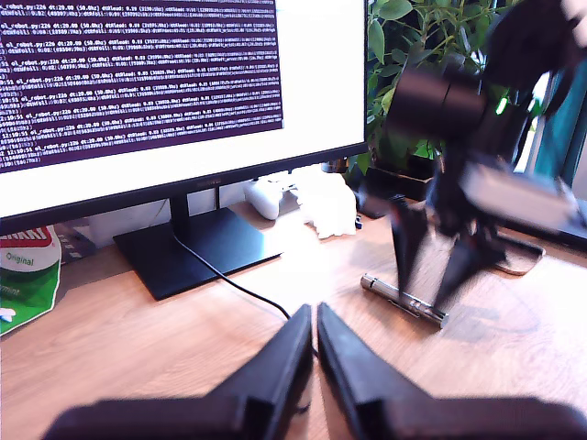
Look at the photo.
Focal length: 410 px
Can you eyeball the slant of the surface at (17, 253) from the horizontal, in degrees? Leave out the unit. 68
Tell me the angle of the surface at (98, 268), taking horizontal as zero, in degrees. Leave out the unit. 0
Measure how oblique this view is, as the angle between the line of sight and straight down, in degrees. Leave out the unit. 64
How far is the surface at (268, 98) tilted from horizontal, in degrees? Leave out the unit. 83
